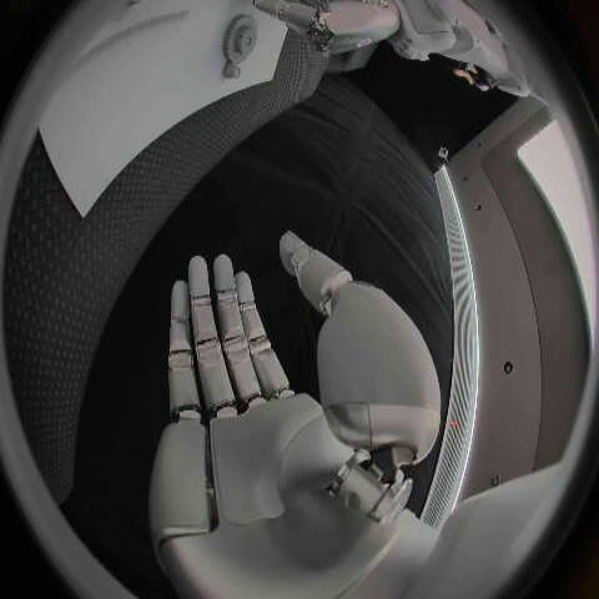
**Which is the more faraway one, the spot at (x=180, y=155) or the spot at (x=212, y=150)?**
The spot at (x=212, y=150), by depth.

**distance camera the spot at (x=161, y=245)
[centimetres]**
21.7 cm.

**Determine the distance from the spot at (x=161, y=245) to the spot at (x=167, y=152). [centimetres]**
My estimate is 12.1 cm.

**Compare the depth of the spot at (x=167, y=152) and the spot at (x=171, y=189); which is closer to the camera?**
The spot at (x=167, y=152) is the nearer one.

